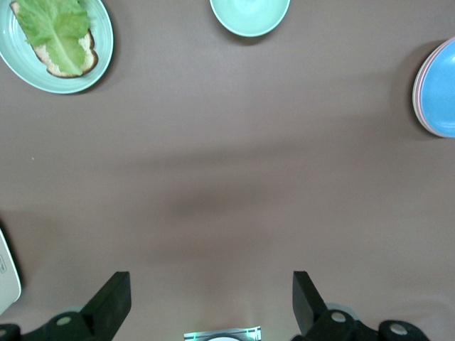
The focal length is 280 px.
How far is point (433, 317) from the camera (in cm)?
72.6
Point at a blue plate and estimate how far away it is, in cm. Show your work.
Position in the image: (249, 18)
Opposite edges: (217, 18), (282, 18)
Size in pixels = 282 - 217 = 65 px
Real size ≈ 10.9 cm
Distance from the camera = focal length * real size / size in pixels = 280 * 10.9 / 65 = 47.0 cm
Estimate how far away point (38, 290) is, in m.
0.632
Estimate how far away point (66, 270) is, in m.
0.622
